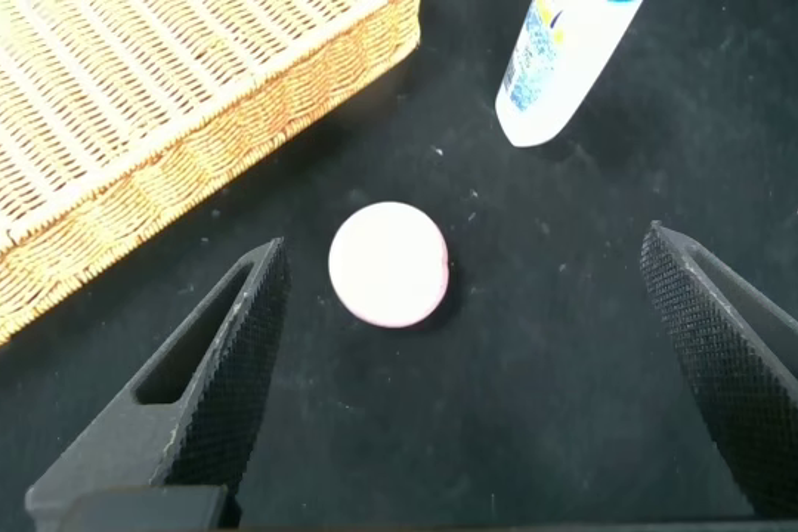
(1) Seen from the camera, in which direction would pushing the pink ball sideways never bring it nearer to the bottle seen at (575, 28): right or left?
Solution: left
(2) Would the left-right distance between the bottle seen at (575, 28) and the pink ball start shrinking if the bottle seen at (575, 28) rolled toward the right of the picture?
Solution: no
